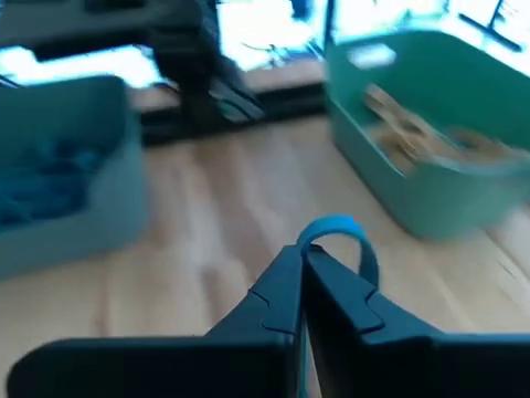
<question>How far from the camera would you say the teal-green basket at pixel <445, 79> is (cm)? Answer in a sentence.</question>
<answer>The camera sees the teal-green basket at pixel <445, 79> at a depth of 48.4 cm.</answer>
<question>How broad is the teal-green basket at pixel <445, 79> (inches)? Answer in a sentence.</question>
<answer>Edge to edge, the teal-green basket at pixel <445, 79> spans 11.0 in.</answer>
